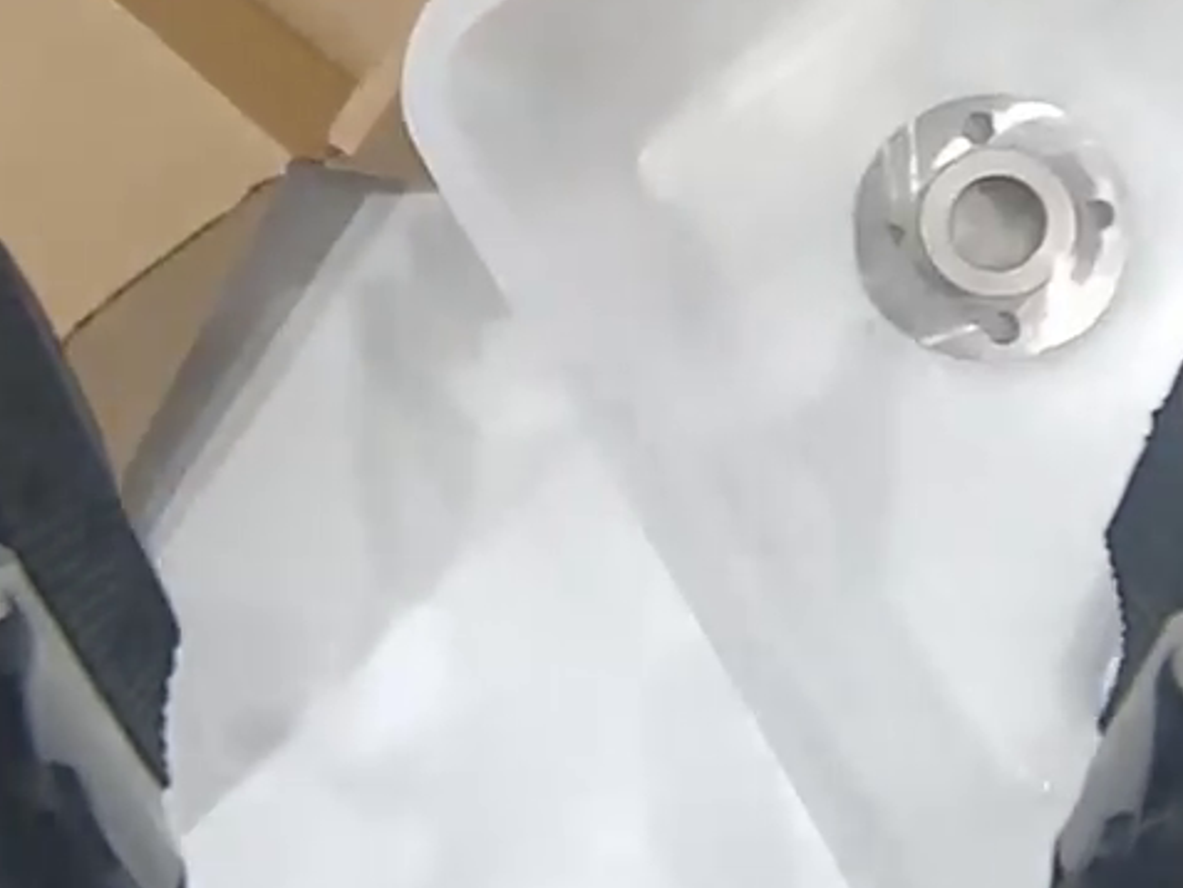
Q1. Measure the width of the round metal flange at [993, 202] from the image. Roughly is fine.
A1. 0.05 metres

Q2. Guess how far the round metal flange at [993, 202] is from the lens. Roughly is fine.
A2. 0.25 metres

